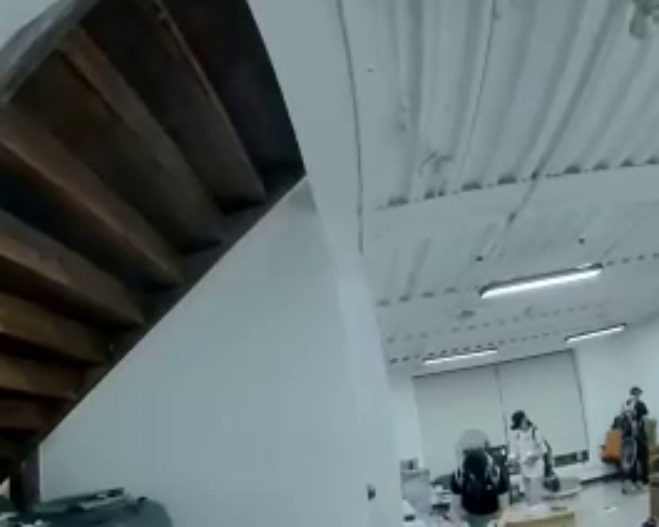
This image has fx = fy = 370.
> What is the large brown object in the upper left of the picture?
It is a wooden staircase seen from below.
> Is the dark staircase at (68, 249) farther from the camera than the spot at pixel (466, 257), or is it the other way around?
spot at pixel (466, 257)
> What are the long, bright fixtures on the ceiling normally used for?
They are normally used to light up the room.
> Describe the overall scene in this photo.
This is a tilted indoor view of a room with white walls and a white ridged ceiling. The underside of a dark wooden staircase fills the upper left, and several people are in the background at the lower right. Long lights are on along the ceiling.
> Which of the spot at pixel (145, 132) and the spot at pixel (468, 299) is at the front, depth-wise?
spot at pixel (145, 132)
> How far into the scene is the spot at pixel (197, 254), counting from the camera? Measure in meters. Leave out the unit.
1.76
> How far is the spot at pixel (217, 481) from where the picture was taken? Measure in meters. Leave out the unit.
1.40
